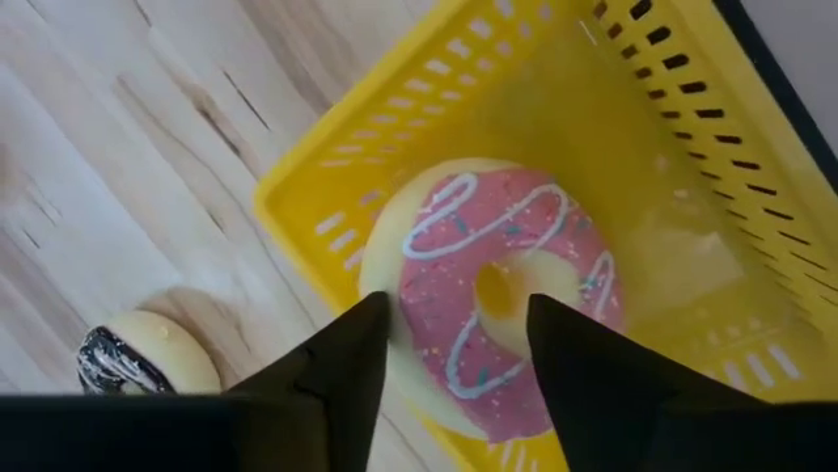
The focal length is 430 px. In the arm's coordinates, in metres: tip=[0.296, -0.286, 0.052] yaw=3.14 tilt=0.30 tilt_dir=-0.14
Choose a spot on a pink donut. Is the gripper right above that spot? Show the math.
Pink donut: at (504, 295)
Where the gripper would land: (460, 311)
Offset right in the image: about 0.011 m
Offset up in the image: about 0.005 m
Image right, in the arm's axes = (cos(yaw), sin(yaw)) = (cos(3.14), sin(3.14)) = (-1.000, 0.002)
Image up, in the arm's axes = (-sin(yaw), cos(yaw)) = (-0.002, -1.000)
Move = offset right * image right + offset up * image up = 0.011 * (-1.000, 0.002) + 0.005 * (-0.002, -1.000) = (-0.011, -0.005) m
Target = tip + move = (0.296, -0.286) + (-0.011, -0.005) = (0.285, -0.291) m
Distance to move = sqrt((-0.011)^2 + (-0.005)^2) = 0.012 m
Lined up (within 0.02 m)? 0.012 < 0.02, so yes
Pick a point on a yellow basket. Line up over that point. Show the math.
Yellow basket: at (681, 144)
Where the gripper would land: (460, 311)
Offset right in the image: about 0.056 m
Offset up in the image: about 0.039 m
Image right, in the arm's axes = (cos(yaw), sin(yaw)) = (cos(3.14), sin(3.14)) = (-1.000, 0.002)
Image up, in the arm's axes = (-sin(yaw), cos(yaw)) = (-0.002, -1.000)
Move = offset right * image right + offset up * image up = 0.056 * (-1.000, 0.002) + 0.039 * (-0.002, -1.000) = (-0.056, -0.039) m
Target = tip + move = (0.296, -0.286) + (-0.056, -0.039) = (0.240, -0.325) m
Distance to move = sqrt((-0.056)^2 + (-0.039)^2) = 0.068 m
Lined up before the move (within 0.02 m)? 0.068 >= 0.02, so no
